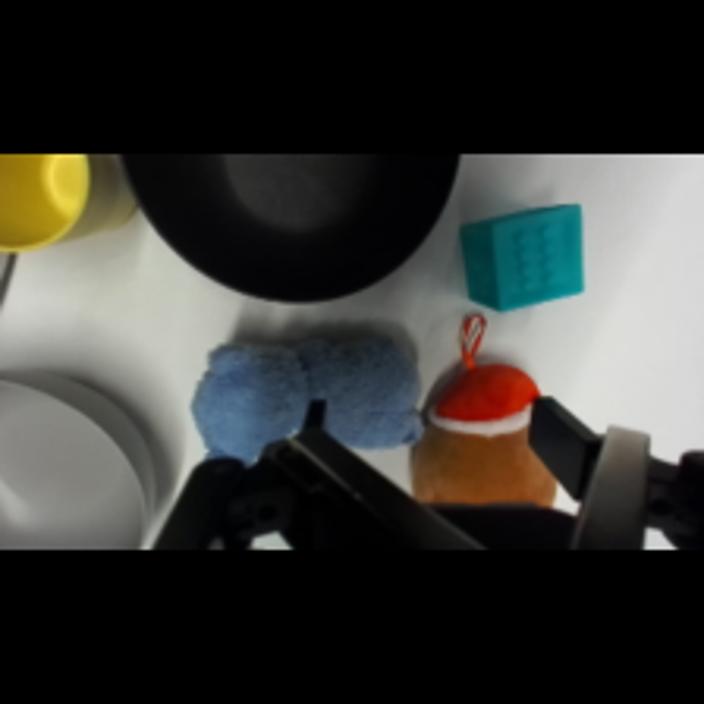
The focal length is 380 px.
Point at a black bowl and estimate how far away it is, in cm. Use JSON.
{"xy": [290, 227], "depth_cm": 25.6}
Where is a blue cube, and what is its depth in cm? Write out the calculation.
Location: (523, 259)
Edges: (520, 215), (532, 302)
Span in the image = sqrt((532 - 520)**2 + (302 - 215)**2) = 88 px
Actual span ~ 5.2 cm
Distance from the camera = focal length * actual span / span in the image = 380 * 5.2 / 88 = 22.5 cm
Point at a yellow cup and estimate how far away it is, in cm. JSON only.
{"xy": [45, 199], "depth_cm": 23.6}
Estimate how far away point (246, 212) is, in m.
0.250
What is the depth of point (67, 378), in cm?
27.0
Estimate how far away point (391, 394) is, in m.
0.244
